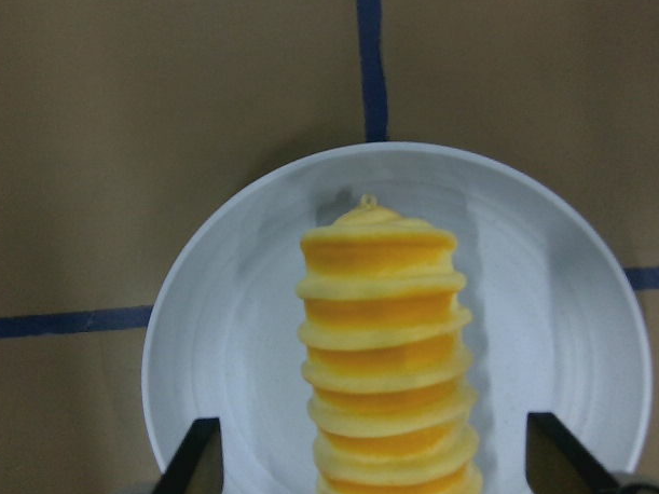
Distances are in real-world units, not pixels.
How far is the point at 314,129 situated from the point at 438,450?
0.134 m

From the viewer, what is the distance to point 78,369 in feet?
0.776

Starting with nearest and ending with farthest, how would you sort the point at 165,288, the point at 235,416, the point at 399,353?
the point at 399,353
the point at 165,288
the point at 235,416

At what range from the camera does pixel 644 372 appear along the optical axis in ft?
0.613

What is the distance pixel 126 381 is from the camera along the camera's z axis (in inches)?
9.28

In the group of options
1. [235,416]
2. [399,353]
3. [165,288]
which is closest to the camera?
[399,353]

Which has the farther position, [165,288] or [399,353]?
[165,288]

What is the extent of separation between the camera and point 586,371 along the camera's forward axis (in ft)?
0.671

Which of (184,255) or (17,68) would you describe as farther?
(17,68)

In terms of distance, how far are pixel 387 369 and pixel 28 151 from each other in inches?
7.13

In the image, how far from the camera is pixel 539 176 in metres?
0.204

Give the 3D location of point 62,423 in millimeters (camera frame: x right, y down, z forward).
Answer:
(-129, 85, 242)

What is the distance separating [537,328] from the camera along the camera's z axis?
0.693 feet

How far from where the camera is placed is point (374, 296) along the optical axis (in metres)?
0.171

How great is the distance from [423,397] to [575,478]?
0.220 feet

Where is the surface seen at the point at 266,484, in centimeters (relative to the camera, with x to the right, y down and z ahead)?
(-2.9, 10.9, 23.1)

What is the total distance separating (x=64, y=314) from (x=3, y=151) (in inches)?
3.05

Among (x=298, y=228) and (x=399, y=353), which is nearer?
(x=399, y=353)

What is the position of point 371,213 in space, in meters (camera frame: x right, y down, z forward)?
(0.016, -0.013, 0.186)

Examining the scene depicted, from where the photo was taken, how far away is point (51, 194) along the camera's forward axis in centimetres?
22.3

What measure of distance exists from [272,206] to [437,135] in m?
0.074

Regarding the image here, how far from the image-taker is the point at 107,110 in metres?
0.215

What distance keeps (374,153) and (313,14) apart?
2.60 inches
